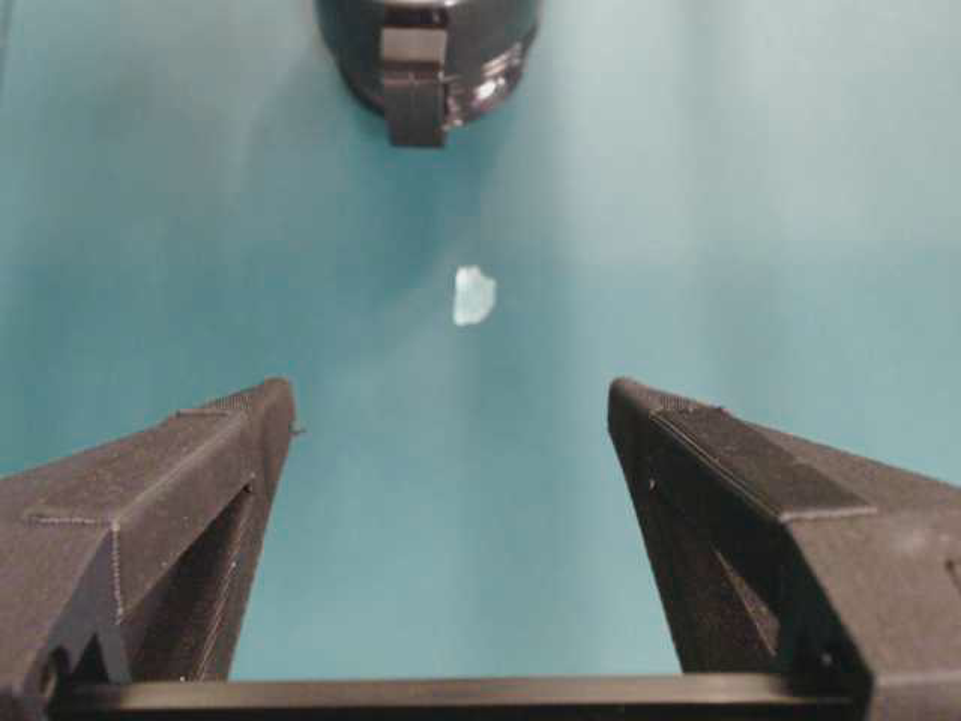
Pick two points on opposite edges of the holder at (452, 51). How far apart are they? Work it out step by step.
True span ~ 5.6 cm
Edges: (341, 74), (520, 74)
Span in the image = 520 - 341 = 179 px
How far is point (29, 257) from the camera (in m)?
0.29
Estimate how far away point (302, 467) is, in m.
0.27
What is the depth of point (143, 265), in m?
0.29
